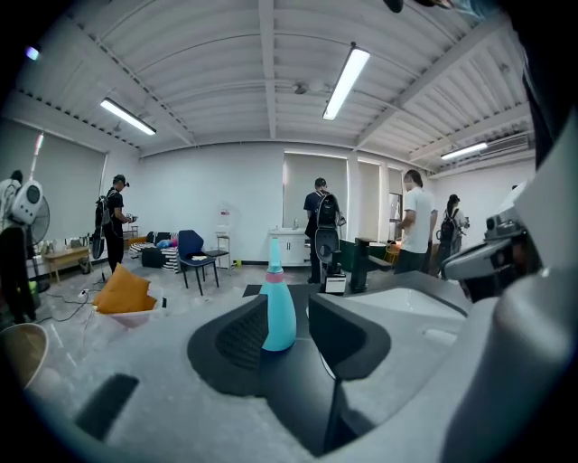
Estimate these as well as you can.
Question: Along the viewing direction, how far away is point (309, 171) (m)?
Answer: Approximately 3.0m

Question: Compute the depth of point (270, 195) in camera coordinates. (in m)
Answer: Approximately 2.9m

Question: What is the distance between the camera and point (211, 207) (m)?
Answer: Approximately 2.8m

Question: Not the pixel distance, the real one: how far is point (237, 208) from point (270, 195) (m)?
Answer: Approximately 0.8m

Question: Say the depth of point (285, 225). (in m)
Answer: Approximately 3.0m

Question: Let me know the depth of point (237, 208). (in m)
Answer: Approximately 2.8m

